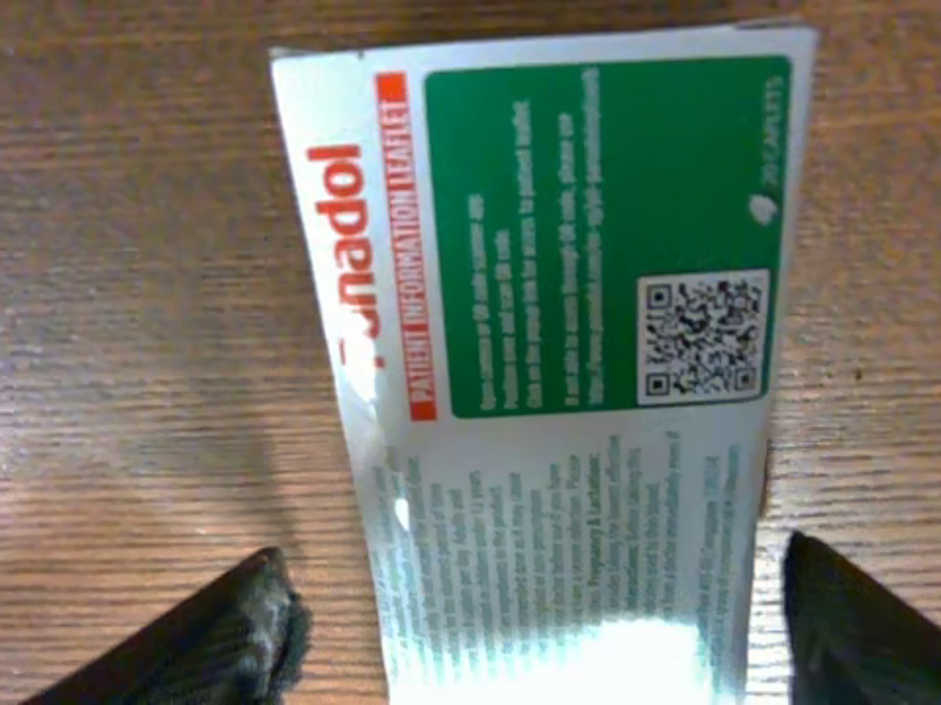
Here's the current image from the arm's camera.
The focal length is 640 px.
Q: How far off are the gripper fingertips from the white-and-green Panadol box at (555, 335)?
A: approx. 4.7 centimeters
